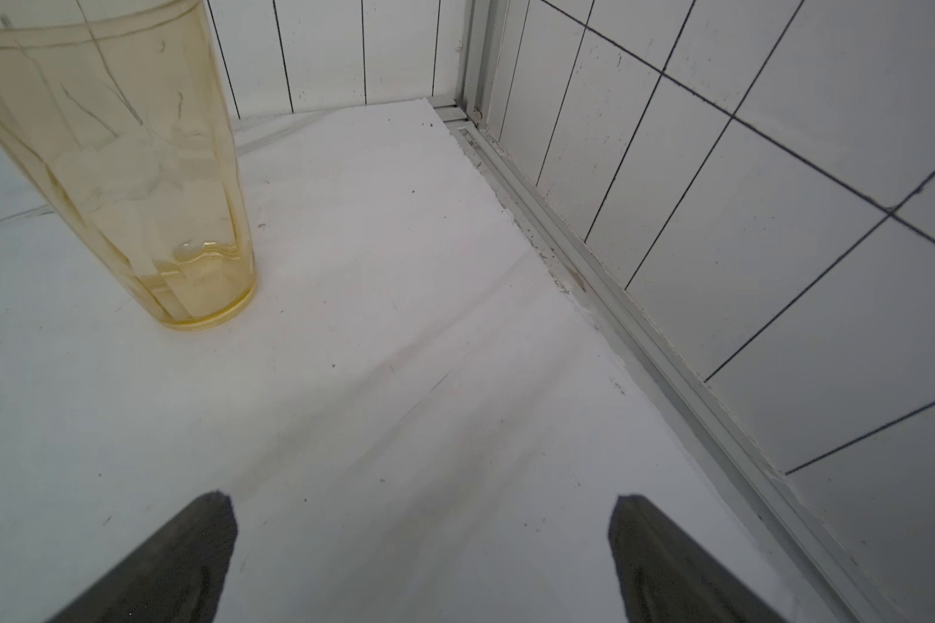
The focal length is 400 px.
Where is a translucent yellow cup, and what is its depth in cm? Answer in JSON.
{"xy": [66, 42], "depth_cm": 11.3}
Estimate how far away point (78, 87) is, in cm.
12.1
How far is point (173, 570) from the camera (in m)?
0.072
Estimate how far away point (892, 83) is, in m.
0.160
